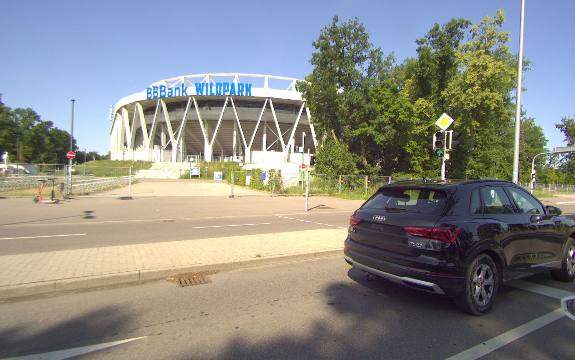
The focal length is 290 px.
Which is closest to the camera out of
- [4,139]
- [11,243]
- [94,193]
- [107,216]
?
[11,243]

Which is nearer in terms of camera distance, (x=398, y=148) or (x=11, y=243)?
(x=11, y=243)

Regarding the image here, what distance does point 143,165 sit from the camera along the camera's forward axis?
67.9 meters

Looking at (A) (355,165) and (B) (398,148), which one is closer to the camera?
(A) (355,165)

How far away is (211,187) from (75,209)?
17124 mm

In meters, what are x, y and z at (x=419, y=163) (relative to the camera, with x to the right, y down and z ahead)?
(16.79, -2.26, 38.12)

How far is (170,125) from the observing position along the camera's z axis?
79707 millimetres

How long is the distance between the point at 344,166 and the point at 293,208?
14.9 m

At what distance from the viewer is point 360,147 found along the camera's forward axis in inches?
1291

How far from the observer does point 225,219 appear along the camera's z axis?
1217 centimetres

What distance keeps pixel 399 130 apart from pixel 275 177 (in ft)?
57.4

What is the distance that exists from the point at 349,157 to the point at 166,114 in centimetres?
6537

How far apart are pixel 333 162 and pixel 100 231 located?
23.9 metres

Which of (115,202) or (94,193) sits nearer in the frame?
(115,202)

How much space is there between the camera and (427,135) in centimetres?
3712

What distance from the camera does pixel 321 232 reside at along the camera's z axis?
7904 mm

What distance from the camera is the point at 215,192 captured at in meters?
25.3

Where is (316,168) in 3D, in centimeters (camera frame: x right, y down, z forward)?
(297, -148, 3208)

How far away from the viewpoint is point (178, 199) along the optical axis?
61.7 feet

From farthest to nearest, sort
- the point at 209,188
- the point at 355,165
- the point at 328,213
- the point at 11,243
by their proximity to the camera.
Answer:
the point at 355,165, the point at 209,188, the point at 328,213, the point at 11,243

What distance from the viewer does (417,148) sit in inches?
1483

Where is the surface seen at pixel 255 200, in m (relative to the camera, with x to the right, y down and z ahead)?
(-2.33, 1.19, 20.30)

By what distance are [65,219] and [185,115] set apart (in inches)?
2823
